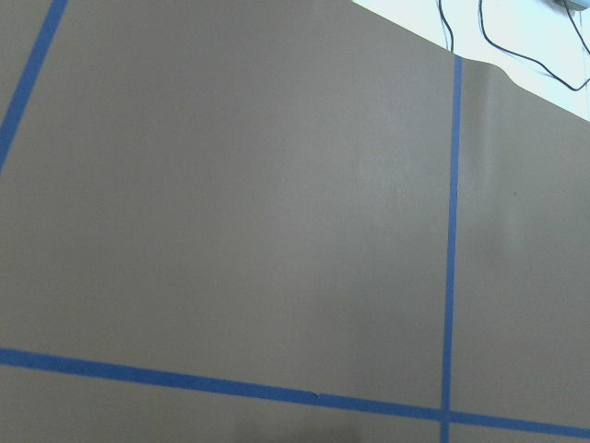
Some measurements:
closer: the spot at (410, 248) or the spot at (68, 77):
spot at (68, 77)
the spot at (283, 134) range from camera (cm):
39.7
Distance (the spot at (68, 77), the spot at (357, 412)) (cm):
35.8
